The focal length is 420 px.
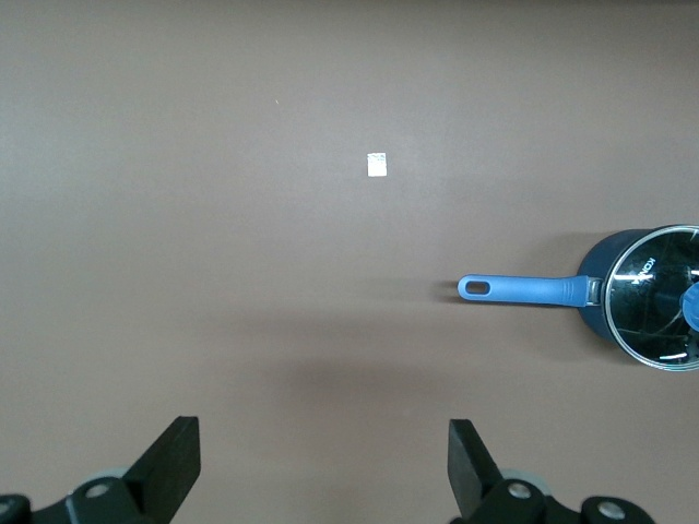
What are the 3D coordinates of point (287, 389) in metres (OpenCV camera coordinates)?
(-0.093, 0.175, 0.605)

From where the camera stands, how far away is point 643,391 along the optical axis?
584 millimetres

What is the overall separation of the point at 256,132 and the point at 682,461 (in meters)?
0.748

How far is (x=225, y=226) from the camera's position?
1.924ft

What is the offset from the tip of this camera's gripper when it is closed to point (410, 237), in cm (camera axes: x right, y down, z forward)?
(8.8, -10.2, 41.4)

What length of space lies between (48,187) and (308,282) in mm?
391

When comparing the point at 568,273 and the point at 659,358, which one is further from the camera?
the point at 568,273

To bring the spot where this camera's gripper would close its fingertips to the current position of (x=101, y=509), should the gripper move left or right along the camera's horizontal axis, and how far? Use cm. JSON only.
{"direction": "left", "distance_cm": 4.8}

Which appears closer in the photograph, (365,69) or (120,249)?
(365,69)

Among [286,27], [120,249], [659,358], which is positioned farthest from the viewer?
[120,249]

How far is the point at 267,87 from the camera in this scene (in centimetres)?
56.6

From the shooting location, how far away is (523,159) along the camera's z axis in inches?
22.13

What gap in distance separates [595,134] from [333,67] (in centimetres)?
35.9

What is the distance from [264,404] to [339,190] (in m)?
0.322

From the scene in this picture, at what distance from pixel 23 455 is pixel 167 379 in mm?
256

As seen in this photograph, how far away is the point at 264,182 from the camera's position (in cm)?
57.9

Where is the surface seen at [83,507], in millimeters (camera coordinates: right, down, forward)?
(-63, 56, 99)

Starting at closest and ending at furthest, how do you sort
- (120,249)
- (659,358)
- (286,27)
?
(659,358), (286,27), (120,249)

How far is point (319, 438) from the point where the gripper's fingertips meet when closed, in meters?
0.484

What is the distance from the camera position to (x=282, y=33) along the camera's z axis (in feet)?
1.833

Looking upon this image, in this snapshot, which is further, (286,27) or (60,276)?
(60,276)

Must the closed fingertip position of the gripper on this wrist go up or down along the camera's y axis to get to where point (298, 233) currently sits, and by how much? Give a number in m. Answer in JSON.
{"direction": "up", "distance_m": 0.109}

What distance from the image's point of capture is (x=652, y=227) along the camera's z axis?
0.564 meters

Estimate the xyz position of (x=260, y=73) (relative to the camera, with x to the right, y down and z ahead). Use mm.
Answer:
(-124, -259, 565)

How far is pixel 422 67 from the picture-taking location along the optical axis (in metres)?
0.556

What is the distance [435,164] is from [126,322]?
0.489 meters

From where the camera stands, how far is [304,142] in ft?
1.875
